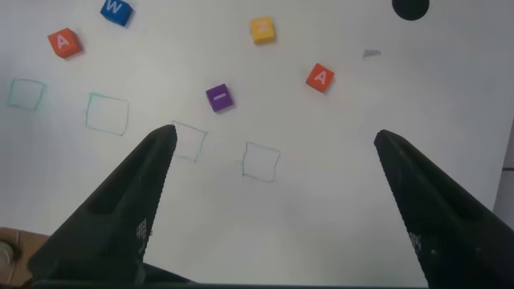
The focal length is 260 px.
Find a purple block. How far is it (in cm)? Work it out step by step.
Pixel: (218, 95)
Edges: (215, 87), (223, 107)
Apparent size = √((223 − 215)² + (107 − 87)²) = 22 px
Real size ≈ 3.0 cm
Distance = focal length × real size / apparent size = 260 × 3.0 / 22 = 35.5 cm
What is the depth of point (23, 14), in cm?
36.8
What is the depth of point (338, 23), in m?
0.391
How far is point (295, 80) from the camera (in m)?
0.385
